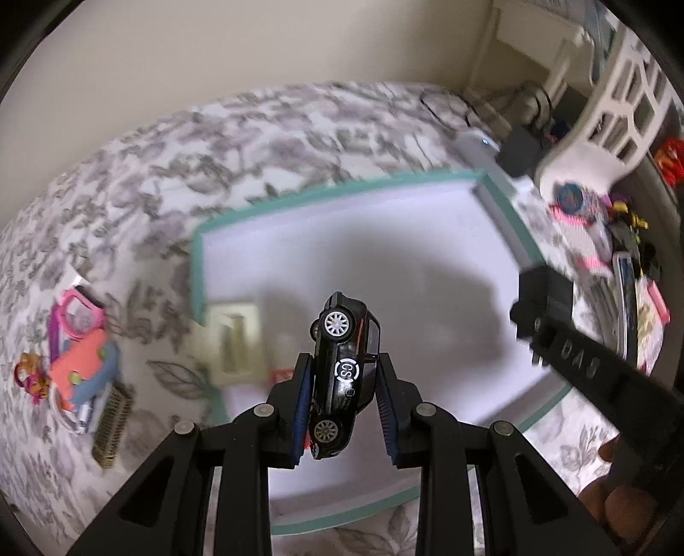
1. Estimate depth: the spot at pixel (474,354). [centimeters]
Estimated at 18.3 centimeters.
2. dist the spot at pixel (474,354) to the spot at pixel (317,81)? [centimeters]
47.2 centimeters or so.
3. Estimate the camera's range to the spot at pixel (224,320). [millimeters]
It's about 150 millimeters away.
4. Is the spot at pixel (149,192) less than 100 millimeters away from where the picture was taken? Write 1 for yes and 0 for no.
0
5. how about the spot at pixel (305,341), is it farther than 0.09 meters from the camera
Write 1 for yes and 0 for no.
1
